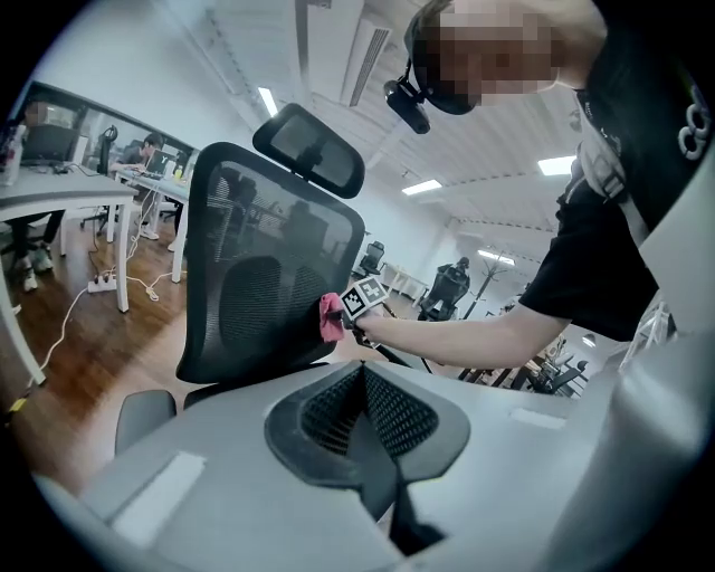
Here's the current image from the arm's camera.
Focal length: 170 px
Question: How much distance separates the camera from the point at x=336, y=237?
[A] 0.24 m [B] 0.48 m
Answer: B

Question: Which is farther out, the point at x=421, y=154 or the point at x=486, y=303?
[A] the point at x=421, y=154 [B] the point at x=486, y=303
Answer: B

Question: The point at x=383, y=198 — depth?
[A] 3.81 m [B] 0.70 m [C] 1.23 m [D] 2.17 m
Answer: A

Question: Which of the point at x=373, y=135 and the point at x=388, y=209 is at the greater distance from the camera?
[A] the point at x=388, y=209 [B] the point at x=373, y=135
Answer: A

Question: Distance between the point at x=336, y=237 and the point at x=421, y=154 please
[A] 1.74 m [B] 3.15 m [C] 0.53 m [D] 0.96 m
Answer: B

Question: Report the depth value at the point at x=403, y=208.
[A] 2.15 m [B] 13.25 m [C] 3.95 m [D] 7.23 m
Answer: C

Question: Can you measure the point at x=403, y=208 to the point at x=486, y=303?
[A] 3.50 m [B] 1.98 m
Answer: A

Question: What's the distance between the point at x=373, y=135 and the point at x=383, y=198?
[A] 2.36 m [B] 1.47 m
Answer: B

